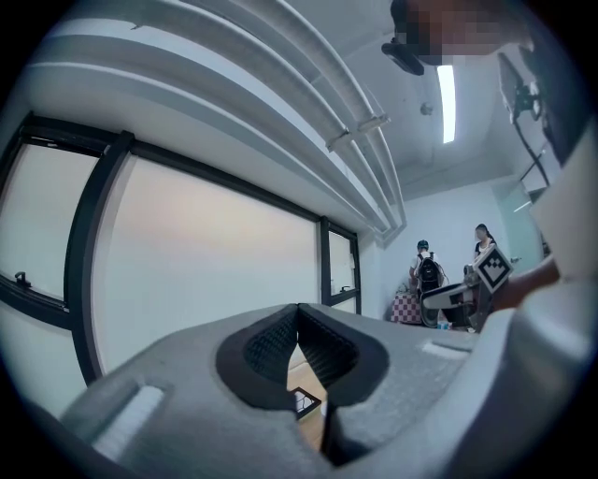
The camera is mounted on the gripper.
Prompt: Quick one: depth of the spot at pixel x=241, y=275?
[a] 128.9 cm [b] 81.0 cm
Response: b

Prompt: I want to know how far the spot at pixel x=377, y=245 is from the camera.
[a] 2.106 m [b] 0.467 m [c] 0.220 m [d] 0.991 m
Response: a

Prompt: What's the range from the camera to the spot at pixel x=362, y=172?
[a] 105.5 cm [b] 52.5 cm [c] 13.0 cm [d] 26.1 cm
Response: a

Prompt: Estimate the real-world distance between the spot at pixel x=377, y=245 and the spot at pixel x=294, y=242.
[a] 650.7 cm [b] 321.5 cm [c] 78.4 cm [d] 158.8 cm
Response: d

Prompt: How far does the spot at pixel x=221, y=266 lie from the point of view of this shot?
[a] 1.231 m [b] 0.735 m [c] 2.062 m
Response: b

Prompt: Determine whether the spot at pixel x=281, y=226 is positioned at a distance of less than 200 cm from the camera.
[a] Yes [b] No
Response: a

